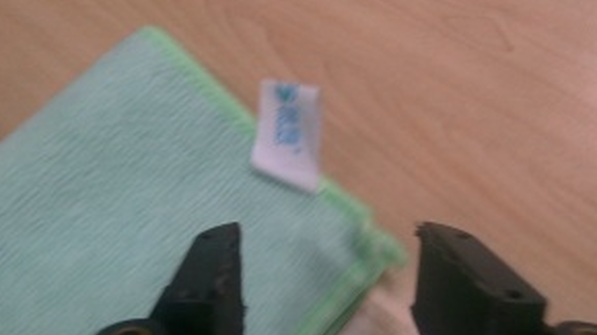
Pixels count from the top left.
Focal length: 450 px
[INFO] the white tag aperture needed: 2.2 centimeters
